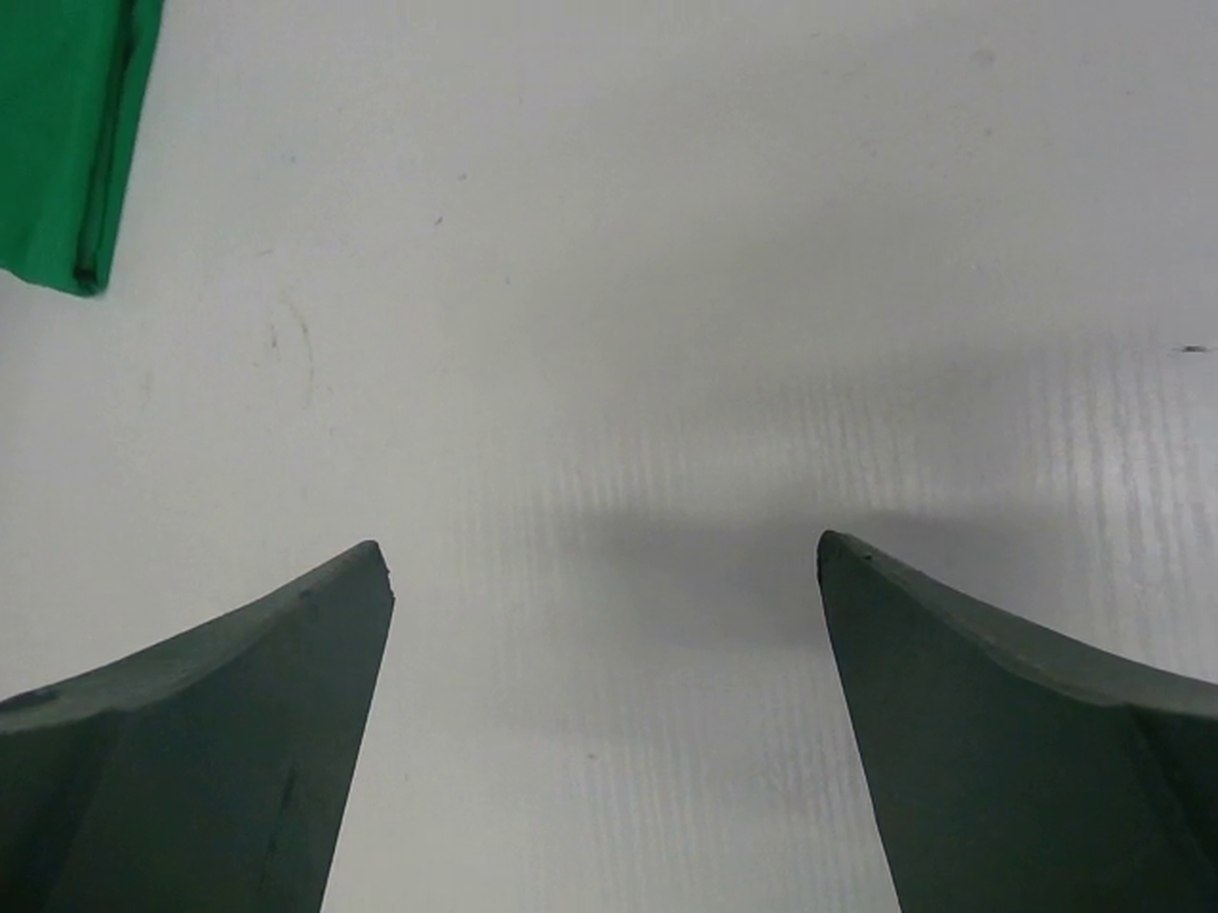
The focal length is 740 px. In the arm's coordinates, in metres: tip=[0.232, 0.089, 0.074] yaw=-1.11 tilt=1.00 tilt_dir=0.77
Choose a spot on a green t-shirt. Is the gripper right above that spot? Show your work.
Green t-shirt: at (73, 56)
Going straight down, the gripper lands at: (701, 536)
Gap right in the picture ≈ -0.271 m
Gap up in the picture ≈ 0.201 m
Picture right, in the arm's axes = (cos(yaw), sin(yaw)) = (cos(-1.11), sin(-1.11)) = (0.445, -0.896)
Picture up, in the arm's axes = (-sin(yaw), cos(yaw)) = (0.896, 0.445)
Move = gap right × picture right + gap up × picture up = -0.271 × (0.445, -0.896) + 0.201 × (0.896, 0.445) = (0.060, 0.332) m
Goal = tip + move = (0.232, 0.089) + (0.060, 0.332) = (0.292, 0.421) m
Length of the move = √(0.060² + 0.332²) = 0.337 m
Lined up (within 0.02 m)? 0.337 ≥ 0.02, so no
